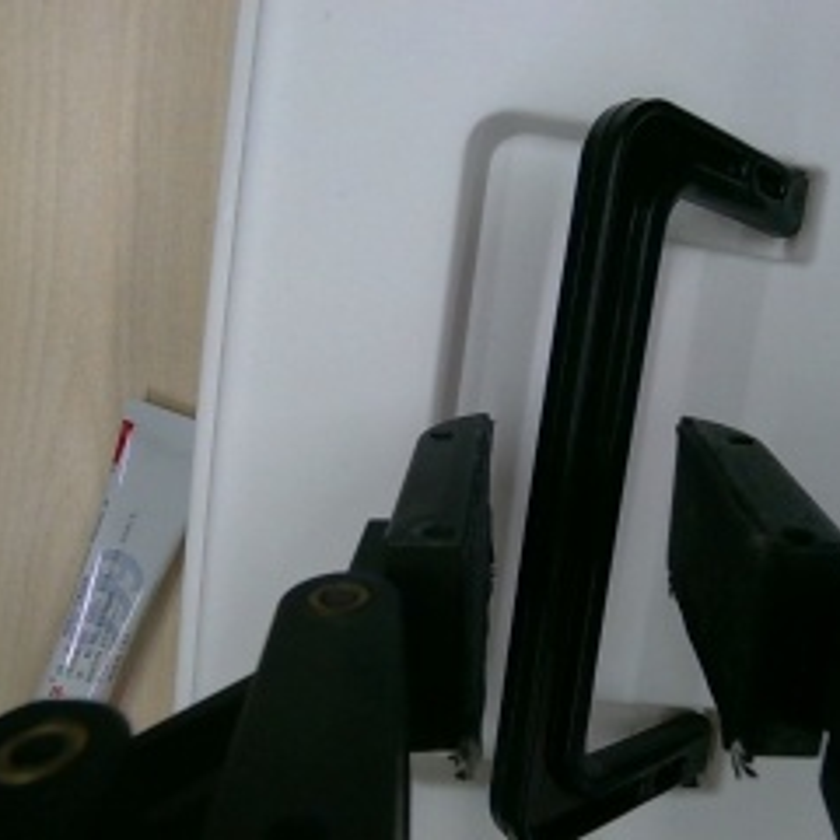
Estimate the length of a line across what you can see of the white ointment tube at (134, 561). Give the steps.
Physical span ≈ 2.2 cm
Edges: (93, 549), (164, 571)
Apparent span = √((164 − 93)² + (571 − 549)²) = 74 px
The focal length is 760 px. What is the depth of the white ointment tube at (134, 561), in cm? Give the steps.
Depth = focal length × physical span / apparent span = 760 × 2.2 / 74 = 22.6 cm
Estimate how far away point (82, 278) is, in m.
0.24
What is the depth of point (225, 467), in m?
0.12
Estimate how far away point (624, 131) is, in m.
0.09
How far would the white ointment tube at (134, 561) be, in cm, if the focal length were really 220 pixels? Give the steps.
Depth = focal length × physical span / apparent span = 220 × 2.2 / 74 = 6.5 cm
